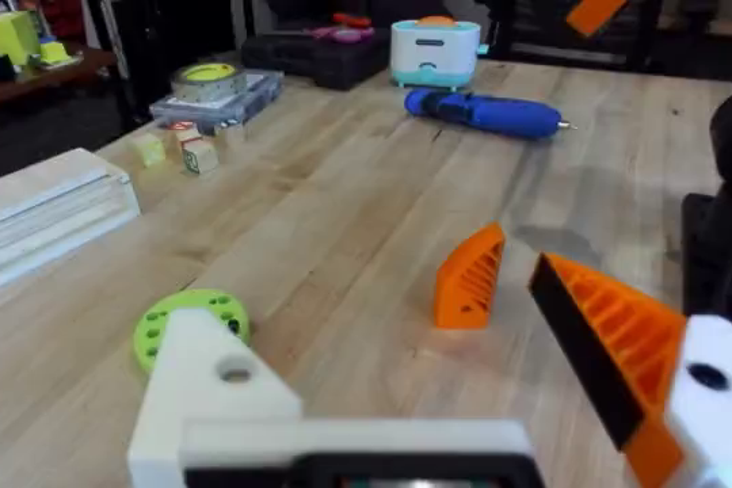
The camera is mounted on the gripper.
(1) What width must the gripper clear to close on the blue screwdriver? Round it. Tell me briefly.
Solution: I'd say 4 cm.
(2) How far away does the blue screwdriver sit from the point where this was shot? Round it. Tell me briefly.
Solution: Estimated at 64 cm.
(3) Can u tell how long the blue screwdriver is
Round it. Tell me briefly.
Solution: That's around 21 cm.
